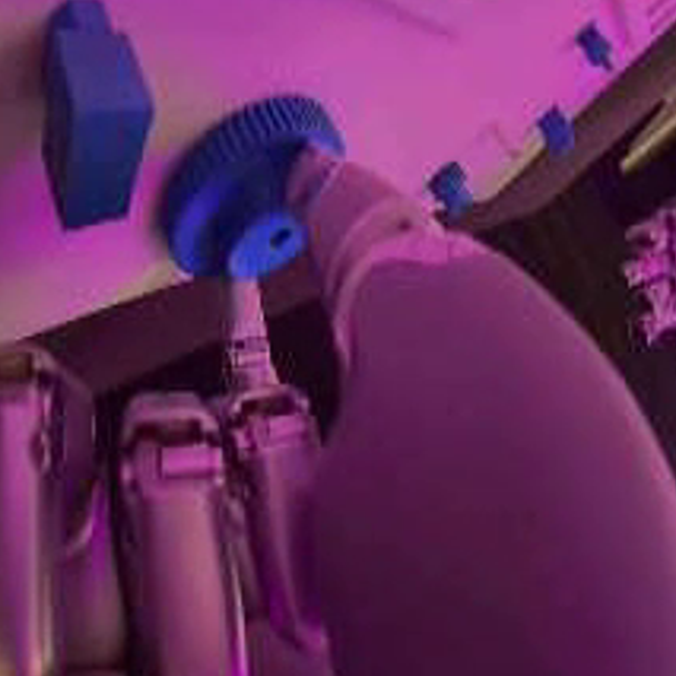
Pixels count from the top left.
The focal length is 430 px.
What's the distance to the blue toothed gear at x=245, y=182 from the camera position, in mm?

111 millimeters

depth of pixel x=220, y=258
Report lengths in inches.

5 inches

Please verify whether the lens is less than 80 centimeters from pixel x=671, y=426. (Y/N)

N

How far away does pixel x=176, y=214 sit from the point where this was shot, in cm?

11 centimeters

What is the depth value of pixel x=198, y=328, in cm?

23 centimeters

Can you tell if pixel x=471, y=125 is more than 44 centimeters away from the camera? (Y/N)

N

